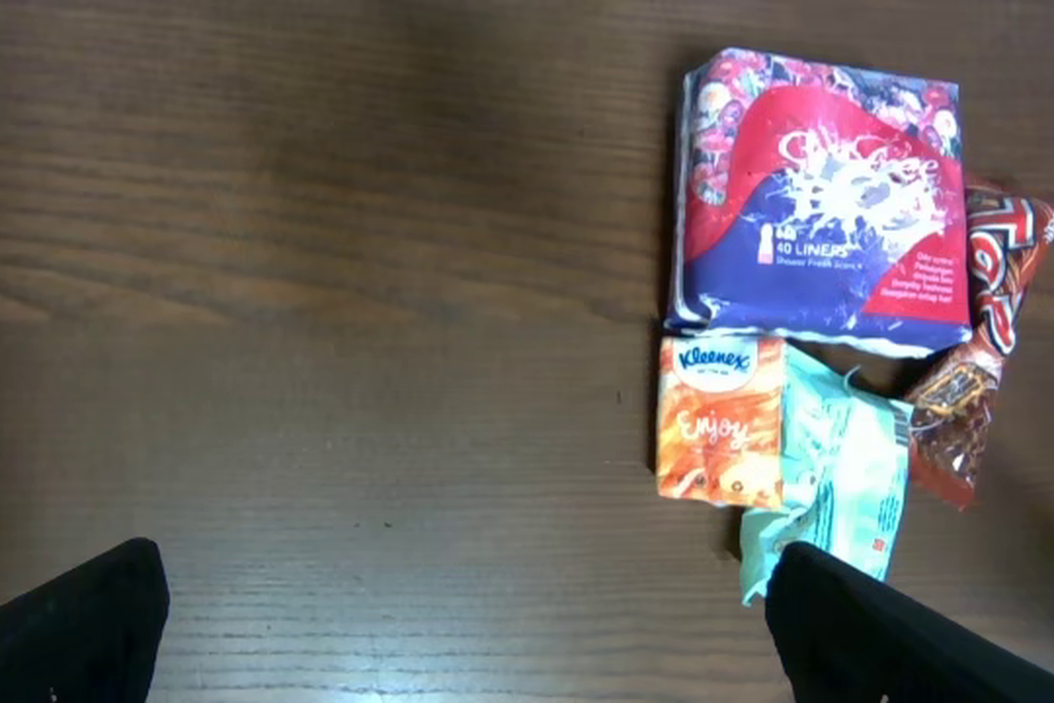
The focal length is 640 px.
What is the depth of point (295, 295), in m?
0.288
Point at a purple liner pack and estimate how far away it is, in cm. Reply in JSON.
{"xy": [820, 202], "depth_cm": 26.4}
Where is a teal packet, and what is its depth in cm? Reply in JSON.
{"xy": [846, 426], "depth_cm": 28.6}
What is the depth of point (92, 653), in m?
0.079
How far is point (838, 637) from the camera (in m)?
0.078
